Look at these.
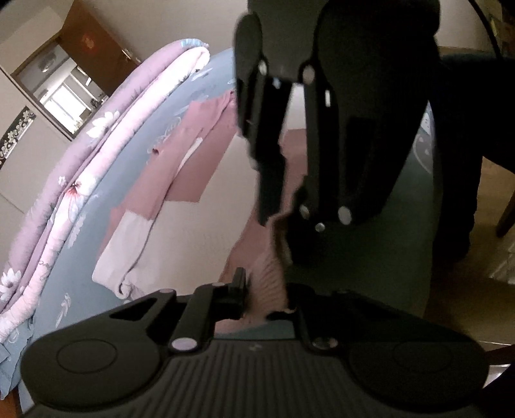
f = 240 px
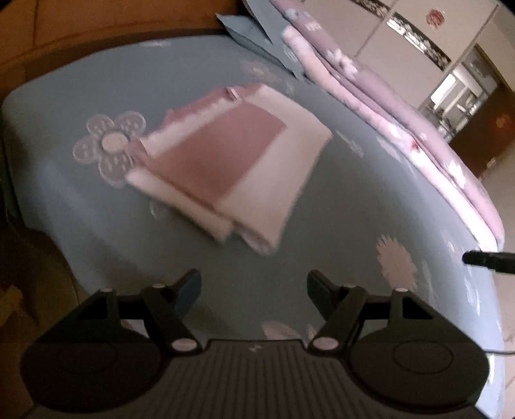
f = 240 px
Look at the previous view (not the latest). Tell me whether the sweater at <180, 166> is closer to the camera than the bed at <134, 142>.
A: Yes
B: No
A
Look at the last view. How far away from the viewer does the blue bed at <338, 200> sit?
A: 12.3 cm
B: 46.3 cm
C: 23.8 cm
B
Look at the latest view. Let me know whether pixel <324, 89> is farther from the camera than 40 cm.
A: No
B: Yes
B
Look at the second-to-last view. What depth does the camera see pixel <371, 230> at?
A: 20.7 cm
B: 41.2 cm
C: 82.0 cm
A
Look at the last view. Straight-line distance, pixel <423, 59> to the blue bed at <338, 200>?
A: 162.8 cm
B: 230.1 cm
B
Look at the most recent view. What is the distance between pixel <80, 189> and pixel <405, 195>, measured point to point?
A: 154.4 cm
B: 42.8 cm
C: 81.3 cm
C
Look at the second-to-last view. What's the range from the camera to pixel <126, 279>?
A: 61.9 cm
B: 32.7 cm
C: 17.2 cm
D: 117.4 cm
B
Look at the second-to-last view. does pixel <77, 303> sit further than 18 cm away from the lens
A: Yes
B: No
A
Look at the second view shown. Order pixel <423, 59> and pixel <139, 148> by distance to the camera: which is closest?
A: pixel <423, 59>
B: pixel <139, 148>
B
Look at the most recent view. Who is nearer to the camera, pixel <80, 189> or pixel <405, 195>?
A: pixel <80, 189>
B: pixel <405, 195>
A
